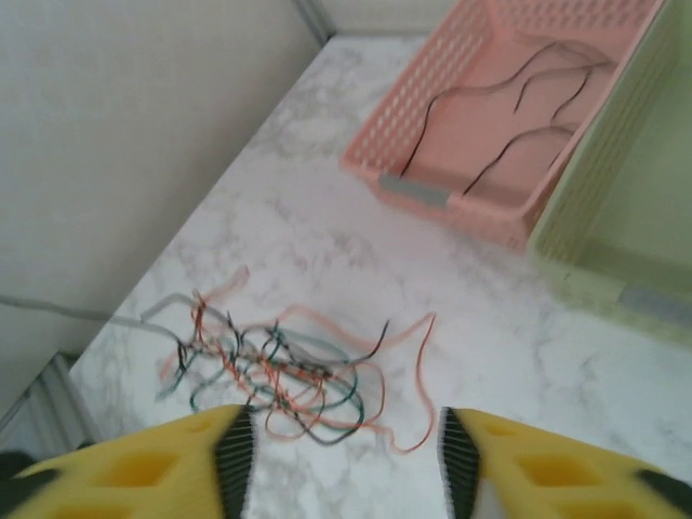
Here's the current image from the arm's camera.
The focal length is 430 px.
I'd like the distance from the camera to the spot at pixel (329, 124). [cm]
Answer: approximately 62.7 centimetres
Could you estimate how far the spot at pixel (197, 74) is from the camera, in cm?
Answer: approximately 68.4 centimetres
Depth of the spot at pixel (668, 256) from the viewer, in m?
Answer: approximately 0.320 metres
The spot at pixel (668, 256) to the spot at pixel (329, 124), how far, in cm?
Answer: approximately 45.4 centimetres
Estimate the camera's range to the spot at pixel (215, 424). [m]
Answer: approximately 0.079 metres
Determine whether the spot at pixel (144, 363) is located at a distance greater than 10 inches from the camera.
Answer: yes
